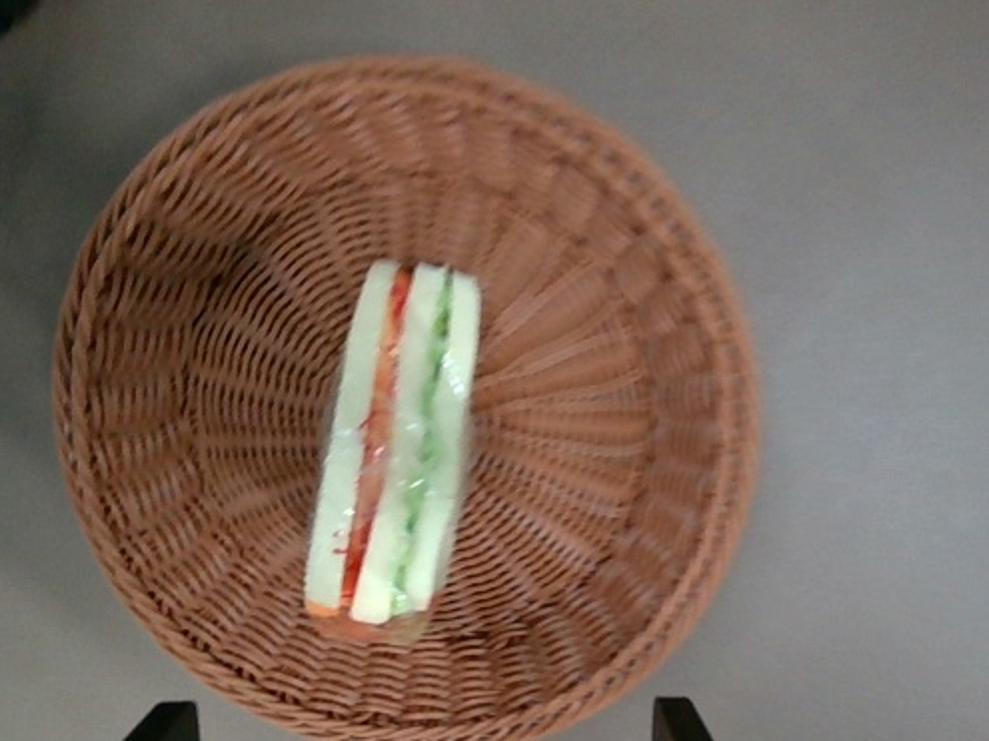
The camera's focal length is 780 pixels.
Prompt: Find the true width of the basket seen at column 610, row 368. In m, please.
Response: Roughly 0.29 meters.

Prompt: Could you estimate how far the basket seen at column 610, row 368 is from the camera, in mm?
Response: The depth is 345 millimeters.

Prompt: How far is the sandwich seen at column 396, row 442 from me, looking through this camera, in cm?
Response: I'd estimate 29 centimeters.

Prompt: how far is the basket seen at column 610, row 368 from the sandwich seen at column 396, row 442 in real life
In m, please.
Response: It's about 0.11 meters.

